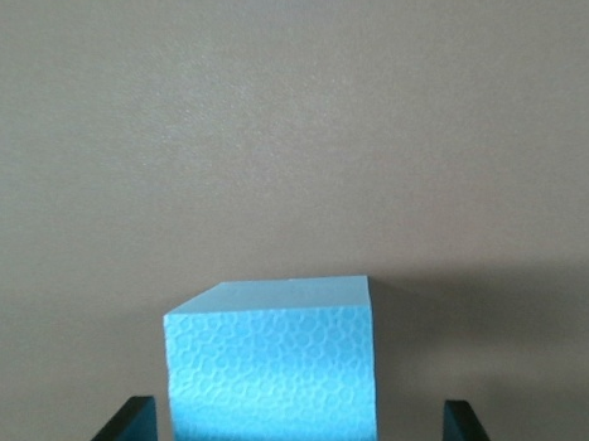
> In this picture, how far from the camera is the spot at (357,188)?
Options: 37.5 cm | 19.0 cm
19.0 cm
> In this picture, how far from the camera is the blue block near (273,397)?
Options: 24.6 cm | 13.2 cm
13.2 cm
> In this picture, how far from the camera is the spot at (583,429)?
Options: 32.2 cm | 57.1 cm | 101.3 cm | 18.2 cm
18.2 cm
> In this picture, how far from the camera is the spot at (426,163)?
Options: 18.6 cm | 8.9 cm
18.6 cm
